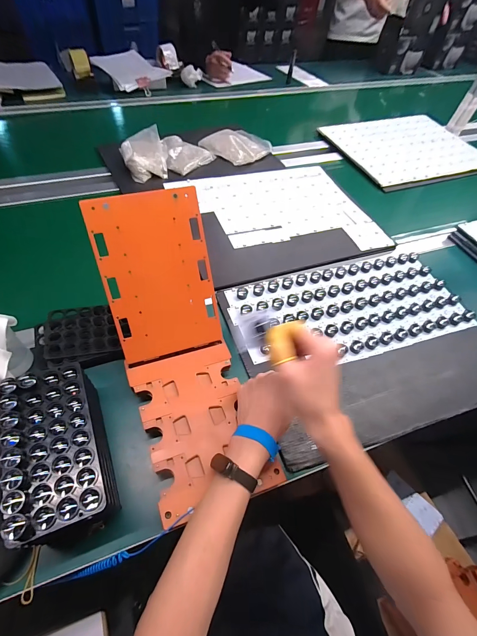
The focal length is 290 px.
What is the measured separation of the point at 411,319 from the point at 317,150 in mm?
707

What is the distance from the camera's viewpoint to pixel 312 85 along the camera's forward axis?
1.39m

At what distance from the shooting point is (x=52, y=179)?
785mm

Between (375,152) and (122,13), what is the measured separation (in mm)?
1899

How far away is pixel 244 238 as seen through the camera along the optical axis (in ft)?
2.29

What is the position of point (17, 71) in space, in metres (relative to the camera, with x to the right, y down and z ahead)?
(-0.780, -0.842, 1.057)

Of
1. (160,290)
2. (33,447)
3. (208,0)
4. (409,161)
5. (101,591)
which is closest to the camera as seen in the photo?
(33,447)

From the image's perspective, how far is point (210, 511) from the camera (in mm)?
295

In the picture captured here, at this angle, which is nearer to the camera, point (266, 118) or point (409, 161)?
point (409, 161)

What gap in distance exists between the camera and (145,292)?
0.43m

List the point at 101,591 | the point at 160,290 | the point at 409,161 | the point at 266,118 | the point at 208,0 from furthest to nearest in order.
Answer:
the point at 266,118
the point at 208,0
the point at 409,161
the point at 101,591
the point at 160,290

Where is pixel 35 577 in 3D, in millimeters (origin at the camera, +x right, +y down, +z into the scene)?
(-241, 308, 287)

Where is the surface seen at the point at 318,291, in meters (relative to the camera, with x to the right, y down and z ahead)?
(0.158, -0.044, 0.618)

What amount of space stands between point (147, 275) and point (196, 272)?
74 millimetres

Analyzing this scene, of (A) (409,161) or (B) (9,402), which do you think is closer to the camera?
(B) (9,402)

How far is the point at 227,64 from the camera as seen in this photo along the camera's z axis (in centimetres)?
127.7

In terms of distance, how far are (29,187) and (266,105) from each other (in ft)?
5.05

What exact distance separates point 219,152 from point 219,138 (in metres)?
0.06

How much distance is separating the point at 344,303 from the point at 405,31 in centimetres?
153.6

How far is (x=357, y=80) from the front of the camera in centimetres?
169.2

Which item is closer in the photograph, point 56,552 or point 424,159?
point 56,552

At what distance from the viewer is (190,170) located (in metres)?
0.86

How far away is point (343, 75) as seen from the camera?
1.71 m
